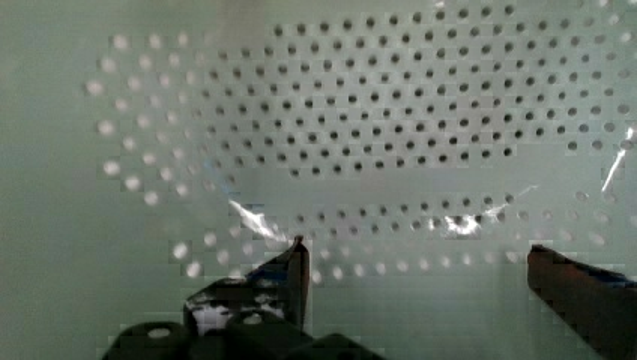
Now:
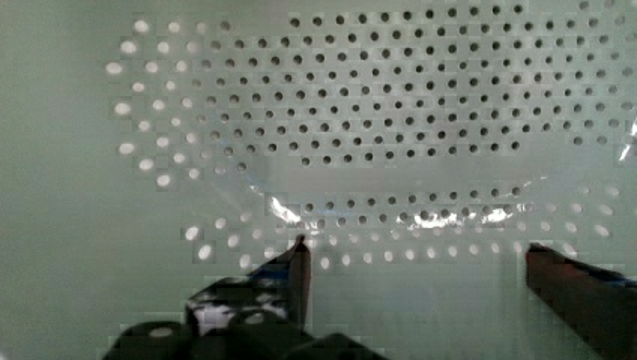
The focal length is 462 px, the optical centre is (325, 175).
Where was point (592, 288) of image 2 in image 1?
on the gripper
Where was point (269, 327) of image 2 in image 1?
on the gripper
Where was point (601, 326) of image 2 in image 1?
on the gripper
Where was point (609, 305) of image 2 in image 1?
on the gripper
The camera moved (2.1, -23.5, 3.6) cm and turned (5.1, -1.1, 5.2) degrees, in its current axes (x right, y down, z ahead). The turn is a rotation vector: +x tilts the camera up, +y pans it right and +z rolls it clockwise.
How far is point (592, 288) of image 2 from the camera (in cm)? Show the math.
Match in image 1: it moves with the camera, so can't triangulate
Depth ≈ 13.1 cm
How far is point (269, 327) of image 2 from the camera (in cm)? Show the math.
Match in image 1: it moves with the camera, so can't triangulate
Depth ≈ 10.0 cm
